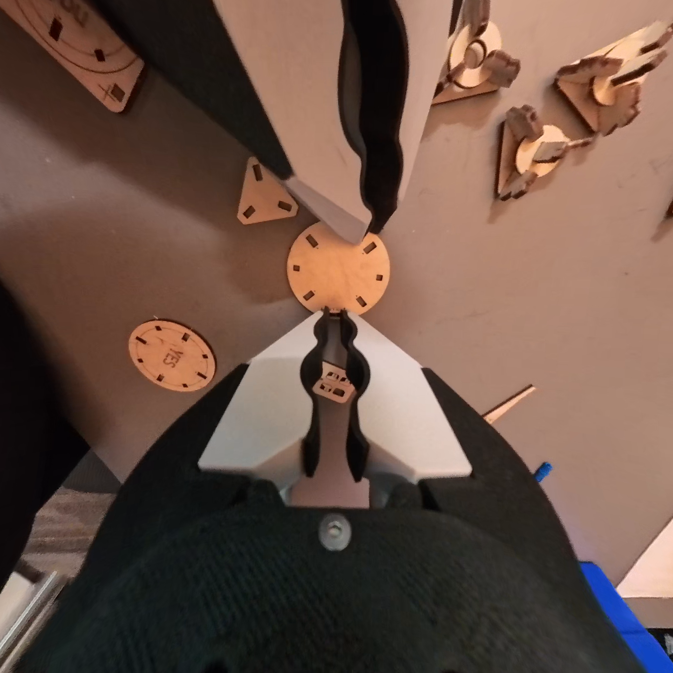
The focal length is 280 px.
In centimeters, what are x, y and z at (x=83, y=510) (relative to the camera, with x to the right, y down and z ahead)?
(-145.4, 99.9, 162.1)

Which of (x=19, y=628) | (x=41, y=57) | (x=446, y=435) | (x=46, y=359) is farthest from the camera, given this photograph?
(x=19, y=628)

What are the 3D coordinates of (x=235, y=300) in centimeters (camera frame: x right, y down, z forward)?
(-5.8, -2.0, 16.0)

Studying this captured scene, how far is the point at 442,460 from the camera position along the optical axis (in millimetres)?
66

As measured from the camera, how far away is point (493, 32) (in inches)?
3.78

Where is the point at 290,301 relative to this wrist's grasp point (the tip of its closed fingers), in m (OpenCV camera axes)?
(-0.026, -0.005, 0.006)

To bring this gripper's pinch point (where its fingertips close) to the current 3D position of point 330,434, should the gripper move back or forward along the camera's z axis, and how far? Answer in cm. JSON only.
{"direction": "forward", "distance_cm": 5.5}

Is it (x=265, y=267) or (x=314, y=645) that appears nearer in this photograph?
(x=314, y=645)

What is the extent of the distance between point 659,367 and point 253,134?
0.242 m

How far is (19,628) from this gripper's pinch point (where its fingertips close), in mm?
3232

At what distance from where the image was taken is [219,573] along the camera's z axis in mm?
45

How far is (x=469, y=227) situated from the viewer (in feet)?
0.446

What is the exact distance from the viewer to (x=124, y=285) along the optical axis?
0.520 feet

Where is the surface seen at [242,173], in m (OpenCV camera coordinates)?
(-0.043, -0.075, 0.129)

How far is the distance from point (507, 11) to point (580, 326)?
5.69 inches

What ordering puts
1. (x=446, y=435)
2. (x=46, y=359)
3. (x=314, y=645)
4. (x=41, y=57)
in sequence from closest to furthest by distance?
1. (x=314, y=645)
2. (x=446, y=435)
3. (x=41, y=57)
4. (x=46, y=359)

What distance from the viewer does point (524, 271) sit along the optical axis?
0.145 meters

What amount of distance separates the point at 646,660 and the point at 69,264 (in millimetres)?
476

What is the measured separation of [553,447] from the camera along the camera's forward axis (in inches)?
7.99

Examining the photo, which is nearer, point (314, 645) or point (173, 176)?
point (314, 645)

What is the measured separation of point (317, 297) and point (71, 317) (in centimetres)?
15.0

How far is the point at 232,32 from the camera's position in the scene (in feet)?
0.157

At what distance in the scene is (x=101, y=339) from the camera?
17.7 cm

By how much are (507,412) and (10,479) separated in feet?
0.991

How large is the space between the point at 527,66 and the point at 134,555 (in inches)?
7.37

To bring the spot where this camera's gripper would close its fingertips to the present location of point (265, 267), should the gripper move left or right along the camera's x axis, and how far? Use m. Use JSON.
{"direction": "left", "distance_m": 0.038}
